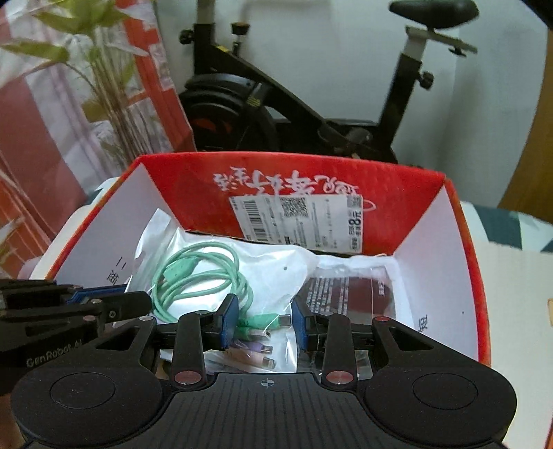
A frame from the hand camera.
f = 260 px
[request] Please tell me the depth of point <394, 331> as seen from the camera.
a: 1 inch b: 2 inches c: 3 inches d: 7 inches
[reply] c
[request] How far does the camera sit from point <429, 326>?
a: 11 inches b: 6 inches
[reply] b
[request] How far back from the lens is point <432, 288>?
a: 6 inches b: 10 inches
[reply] a
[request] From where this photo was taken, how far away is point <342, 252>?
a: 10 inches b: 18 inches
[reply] a
